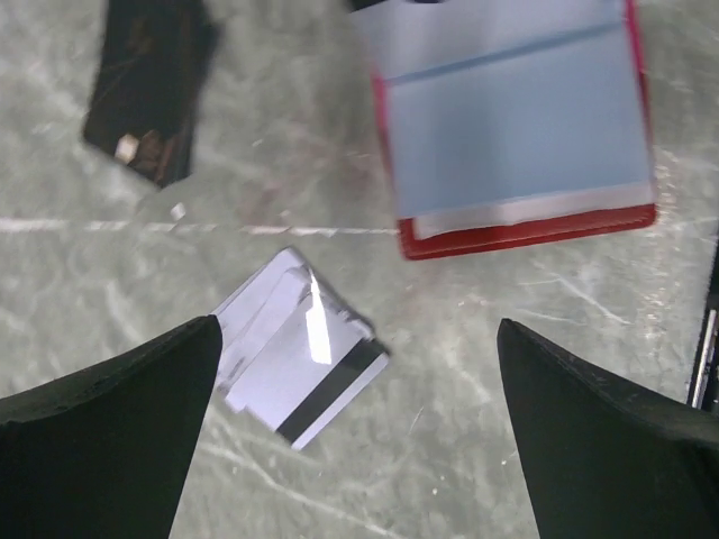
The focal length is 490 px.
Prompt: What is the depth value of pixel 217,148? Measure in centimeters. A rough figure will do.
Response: 24 cm

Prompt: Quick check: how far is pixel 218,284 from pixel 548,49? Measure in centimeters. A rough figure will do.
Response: 20 cm

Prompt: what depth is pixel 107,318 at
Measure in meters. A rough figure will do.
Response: 0.30 m

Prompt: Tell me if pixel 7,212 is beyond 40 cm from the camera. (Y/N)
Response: N

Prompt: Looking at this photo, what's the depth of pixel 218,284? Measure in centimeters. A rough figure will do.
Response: 27 cm

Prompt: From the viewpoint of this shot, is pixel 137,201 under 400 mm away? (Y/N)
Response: Y

